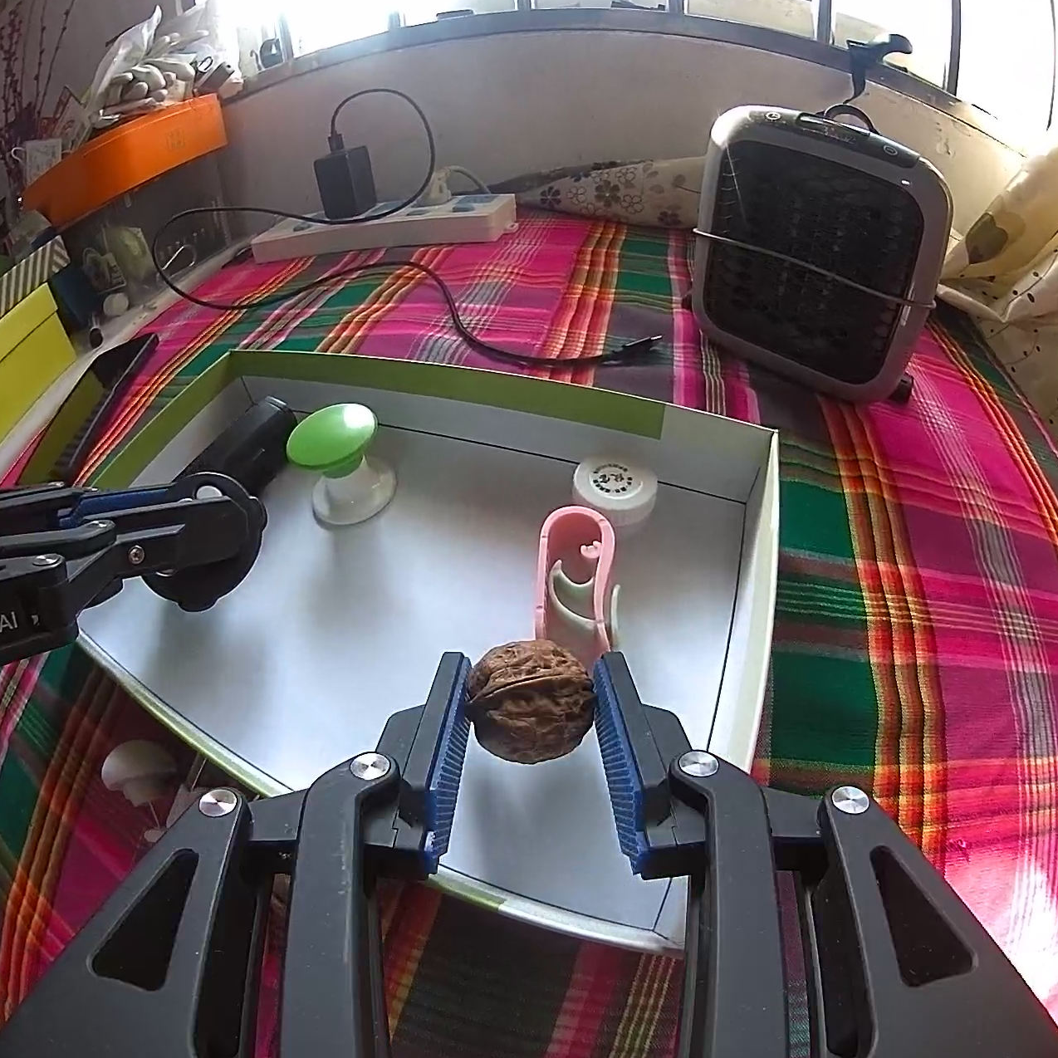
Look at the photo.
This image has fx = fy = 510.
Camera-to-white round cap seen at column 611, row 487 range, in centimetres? 15.5 centimetres
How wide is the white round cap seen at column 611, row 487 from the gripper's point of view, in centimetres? 2.7 centimetres
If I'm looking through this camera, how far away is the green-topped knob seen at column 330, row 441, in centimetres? 16.0 centimetres
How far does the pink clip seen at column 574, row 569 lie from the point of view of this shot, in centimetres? 14.5 centimetres
